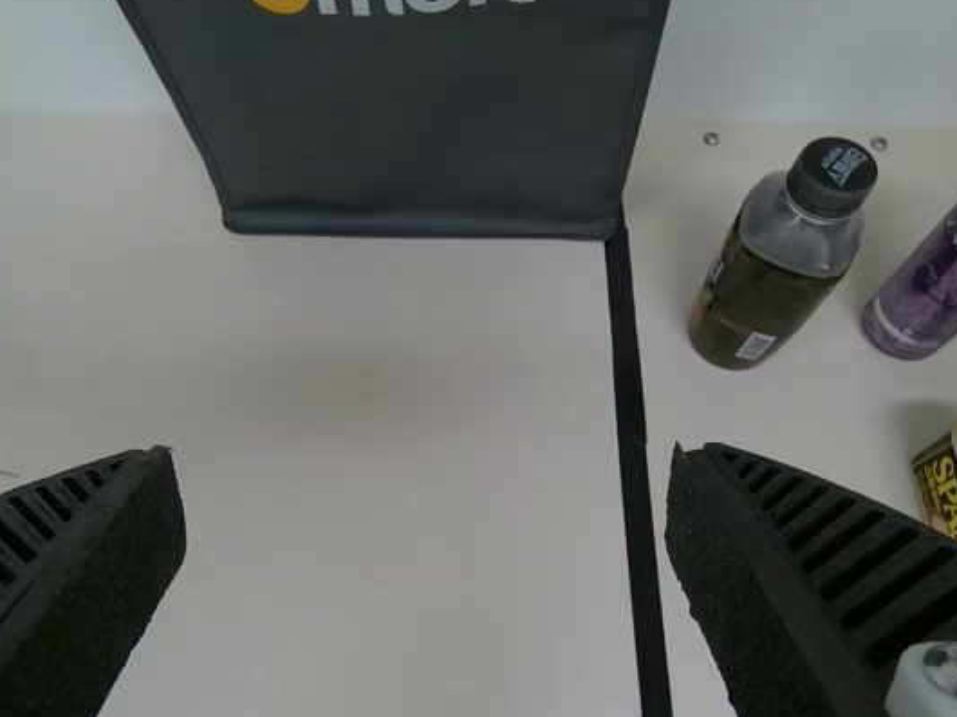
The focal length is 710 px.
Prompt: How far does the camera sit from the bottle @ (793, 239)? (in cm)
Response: about 38.2cm

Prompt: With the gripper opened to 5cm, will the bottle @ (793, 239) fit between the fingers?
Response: no

